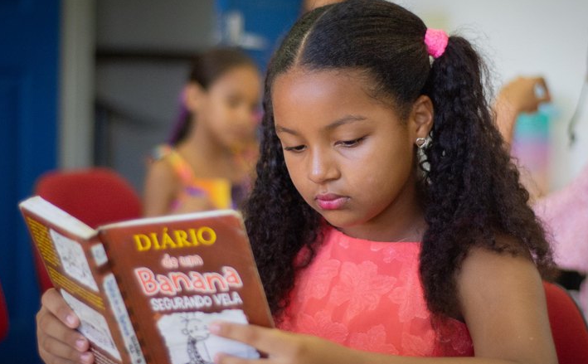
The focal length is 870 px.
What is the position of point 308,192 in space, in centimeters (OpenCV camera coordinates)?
(2, 1, 115)

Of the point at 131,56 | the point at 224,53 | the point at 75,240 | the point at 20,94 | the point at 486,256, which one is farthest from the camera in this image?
the point at 131,56

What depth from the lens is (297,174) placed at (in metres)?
1.15

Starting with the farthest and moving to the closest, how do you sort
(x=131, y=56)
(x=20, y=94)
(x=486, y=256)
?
(x=131, y=56) → (x=20, y=94) → (x=486, y=256)

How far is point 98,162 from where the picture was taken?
5.04m

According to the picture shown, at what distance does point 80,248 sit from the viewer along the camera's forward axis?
93 cm

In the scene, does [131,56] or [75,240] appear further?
[131,56]

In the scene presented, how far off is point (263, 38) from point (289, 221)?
2999 mm

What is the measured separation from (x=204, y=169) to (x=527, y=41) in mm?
1419

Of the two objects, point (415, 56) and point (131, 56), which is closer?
point (415, 56)

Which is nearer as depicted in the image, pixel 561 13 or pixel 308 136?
pixel 308 136

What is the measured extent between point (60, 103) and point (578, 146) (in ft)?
7.48

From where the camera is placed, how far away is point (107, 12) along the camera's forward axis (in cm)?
493

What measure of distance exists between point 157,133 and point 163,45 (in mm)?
520

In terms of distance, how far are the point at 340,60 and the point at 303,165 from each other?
146 mm

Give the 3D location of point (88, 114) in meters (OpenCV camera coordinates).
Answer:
(-0.99, -0.33, 4.23)

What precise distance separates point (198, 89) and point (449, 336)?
2.13m

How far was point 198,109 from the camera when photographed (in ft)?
10.3

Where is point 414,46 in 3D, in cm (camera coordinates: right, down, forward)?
(17, -19, 120)

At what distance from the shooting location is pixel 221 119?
10.1 feet

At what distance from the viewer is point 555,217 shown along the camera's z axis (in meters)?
2.09

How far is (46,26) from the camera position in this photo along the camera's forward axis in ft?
12.8

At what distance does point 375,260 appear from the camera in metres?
1.27
